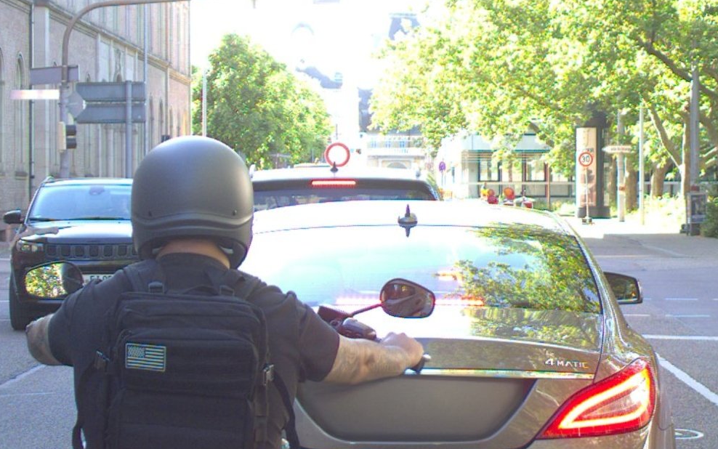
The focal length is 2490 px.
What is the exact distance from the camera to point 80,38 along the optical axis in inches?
2490

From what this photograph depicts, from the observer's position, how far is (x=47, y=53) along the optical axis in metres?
59.8

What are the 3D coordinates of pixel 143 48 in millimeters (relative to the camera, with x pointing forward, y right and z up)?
(75727, -6537, 5313)

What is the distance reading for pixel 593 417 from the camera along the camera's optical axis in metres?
8.04

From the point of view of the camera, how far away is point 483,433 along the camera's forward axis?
26.1 ft

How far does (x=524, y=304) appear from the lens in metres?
8.13

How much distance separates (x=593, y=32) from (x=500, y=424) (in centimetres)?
6772

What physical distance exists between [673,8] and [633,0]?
1.19 meters

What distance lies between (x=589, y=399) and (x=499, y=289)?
40.5 inches

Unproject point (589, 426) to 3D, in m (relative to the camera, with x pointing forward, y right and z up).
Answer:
(8.06, 0.75, -0.65)

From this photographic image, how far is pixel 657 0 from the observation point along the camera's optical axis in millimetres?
69423

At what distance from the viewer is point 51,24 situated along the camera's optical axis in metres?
60.5

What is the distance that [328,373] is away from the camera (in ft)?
16.8

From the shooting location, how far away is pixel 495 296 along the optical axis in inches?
338

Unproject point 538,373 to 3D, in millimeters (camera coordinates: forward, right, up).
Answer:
(8001, 576, -476)
